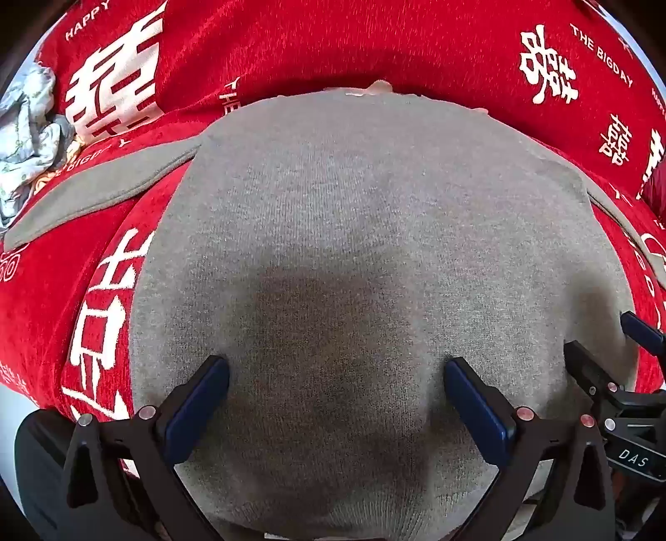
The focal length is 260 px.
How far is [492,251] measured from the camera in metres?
0.13

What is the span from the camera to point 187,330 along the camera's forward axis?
112 mm

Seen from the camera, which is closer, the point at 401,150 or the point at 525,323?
the point at 525,323

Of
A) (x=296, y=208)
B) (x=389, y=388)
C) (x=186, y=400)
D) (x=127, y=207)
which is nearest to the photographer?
(x=186, y=400)

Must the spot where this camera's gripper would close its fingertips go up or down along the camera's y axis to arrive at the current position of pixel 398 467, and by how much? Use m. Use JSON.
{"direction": "down", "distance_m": 0.044}

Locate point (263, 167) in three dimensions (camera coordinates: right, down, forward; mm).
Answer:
(-52, -85, 170)

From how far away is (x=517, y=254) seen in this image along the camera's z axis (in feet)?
0.43

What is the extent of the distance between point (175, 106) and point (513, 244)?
54.7 centimetres

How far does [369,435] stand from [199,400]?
0.230ft

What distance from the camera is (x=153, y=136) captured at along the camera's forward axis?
0.29 metres

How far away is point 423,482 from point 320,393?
0.209 ft

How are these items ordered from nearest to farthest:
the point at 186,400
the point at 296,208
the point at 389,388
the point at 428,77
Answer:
the point at 186,400
the point at 389,388
the point at 296,208
the point at 428,77

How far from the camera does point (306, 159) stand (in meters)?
0.17

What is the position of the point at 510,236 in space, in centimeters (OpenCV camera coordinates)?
(11.5, -3.0, 13.9)

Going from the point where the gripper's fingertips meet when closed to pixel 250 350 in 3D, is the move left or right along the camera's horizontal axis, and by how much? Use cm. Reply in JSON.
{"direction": "left", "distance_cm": 3.8}

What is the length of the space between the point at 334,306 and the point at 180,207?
0.423 feet

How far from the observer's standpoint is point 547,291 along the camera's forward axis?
0.388 feet

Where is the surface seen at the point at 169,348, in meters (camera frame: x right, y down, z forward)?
(-0.082, 0.032, 0.106)

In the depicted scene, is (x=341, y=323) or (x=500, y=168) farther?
(x=500, y=168)

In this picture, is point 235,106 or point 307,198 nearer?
point 307,198

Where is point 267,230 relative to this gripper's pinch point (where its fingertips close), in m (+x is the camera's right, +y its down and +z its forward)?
(-0.038, -0.065, 0.010)

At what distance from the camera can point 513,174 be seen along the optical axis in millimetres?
171

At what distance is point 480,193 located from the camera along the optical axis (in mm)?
159

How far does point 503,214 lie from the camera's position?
0.15m

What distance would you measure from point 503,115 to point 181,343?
0.59m

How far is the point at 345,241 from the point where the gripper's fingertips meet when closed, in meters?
0.06

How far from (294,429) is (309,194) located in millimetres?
131
